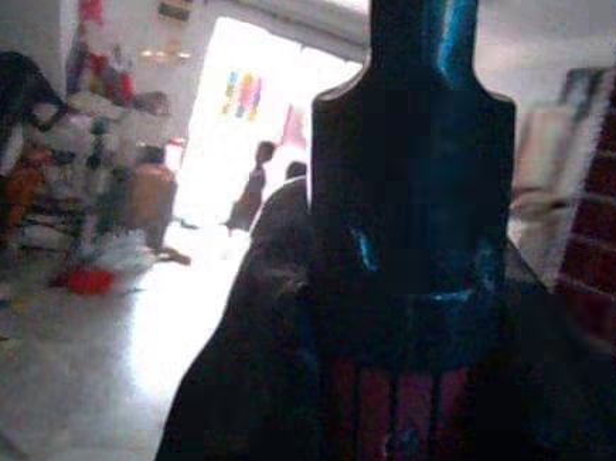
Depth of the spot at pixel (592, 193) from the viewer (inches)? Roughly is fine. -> Roughly 24 in from the viewpoint.
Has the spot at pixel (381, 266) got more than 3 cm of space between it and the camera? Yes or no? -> yes
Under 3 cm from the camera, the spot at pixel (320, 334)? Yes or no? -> no
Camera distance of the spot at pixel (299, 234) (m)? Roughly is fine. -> The camera is 0.07 m from the spot at pixel (299, 234).
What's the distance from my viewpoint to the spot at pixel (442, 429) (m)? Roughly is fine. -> It's about 0.06 m away.
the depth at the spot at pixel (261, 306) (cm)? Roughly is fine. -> Its depth is about 6 cm.
